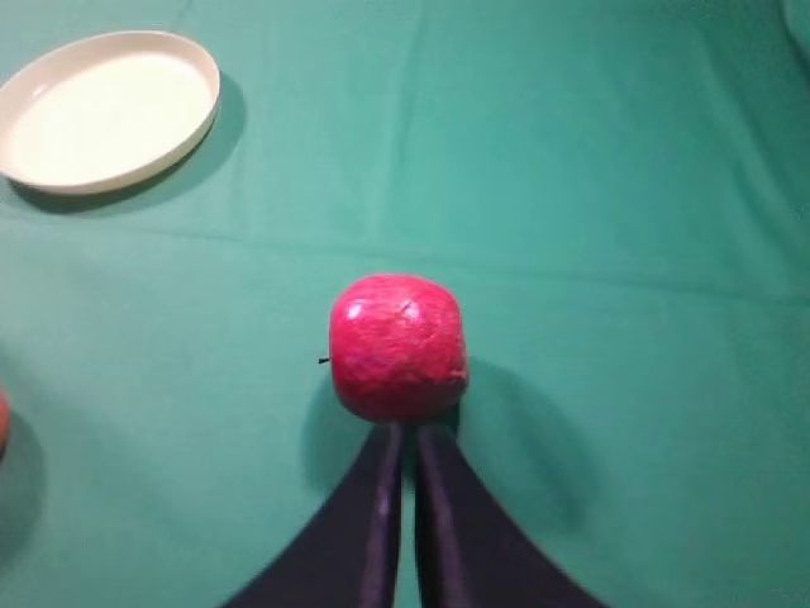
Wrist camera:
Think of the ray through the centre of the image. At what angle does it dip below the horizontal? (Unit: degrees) approx. 57 degrees
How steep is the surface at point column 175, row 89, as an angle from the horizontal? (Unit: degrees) approx. 3 degrees
